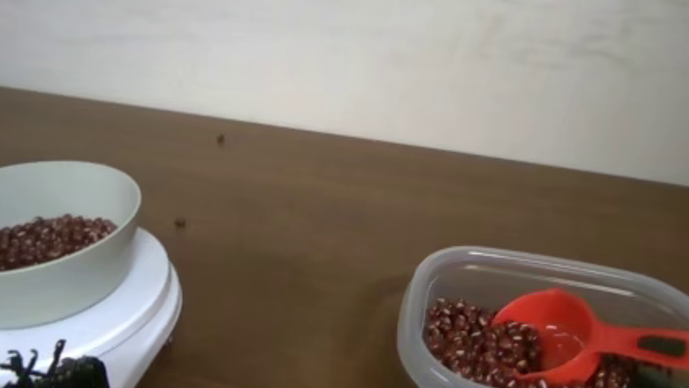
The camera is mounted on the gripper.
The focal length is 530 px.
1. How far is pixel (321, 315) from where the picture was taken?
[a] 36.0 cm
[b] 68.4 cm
a
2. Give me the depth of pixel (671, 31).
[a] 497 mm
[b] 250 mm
a
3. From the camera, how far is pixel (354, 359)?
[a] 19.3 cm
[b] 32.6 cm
b
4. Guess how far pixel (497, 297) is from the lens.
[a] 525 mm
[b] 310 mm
b
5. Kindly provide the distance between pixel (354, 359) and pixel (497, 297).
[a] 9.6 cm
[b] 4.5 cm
a
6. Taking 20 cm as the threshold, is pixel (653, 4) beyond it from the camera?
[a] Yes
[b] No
a
